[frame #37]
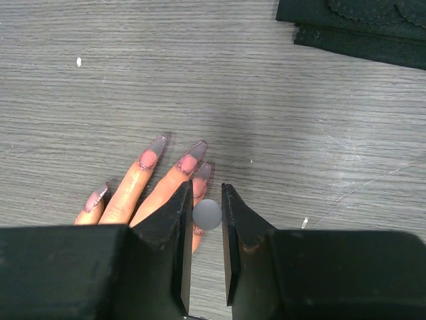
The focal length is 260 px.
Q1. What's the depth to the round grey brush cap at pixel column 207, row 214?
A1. around 4.6in

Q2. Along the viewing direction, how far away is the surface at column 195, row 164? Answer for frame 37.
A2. around 6.6in

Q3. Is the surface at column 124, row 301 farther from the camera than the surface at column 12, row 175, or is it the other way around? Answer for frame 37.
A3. the surface at column 12, row 175

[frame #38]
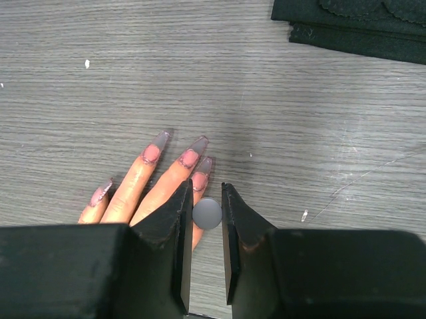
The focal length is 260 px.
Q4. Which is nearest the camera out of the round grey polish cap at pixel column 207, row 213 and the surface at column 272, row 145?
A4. the round grey polish cap at pixel column 207, row 213

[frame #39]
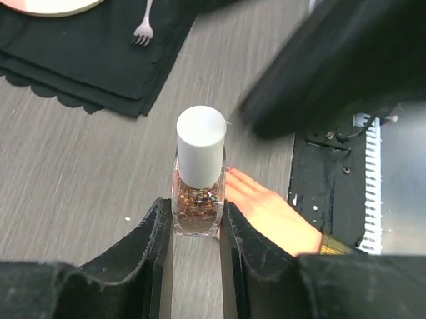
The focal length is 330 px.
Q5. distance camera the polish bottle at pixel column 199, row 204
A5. around 4.8in

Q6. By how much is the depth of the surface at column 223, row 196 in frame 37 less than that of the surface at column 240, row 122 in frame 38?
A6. 1.5in

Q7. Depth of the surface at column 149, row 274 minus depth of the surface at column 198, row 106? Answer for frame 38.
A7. around -4.9in

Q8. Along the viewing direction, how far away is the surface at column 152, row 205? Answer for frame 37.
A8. around 6.5in

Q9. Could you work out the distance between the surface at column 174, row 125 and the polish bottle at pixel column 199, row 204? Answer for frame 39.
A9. around 12.9in

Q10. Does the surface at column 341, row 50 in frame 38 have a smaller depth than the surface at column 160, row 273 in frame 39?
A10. no

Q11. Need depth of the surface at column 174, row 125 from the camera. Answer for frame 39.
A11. around 17.3in

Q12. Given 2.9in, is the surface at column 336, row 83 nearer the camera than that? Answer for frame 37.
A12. no

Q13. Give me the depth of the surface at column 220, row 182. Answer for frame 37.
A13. around 6.9in

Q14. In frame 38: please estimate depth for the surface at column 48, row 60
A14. around 7.6in

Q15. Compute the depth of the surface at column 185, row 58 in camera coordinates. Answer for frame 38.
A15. around 6.7in

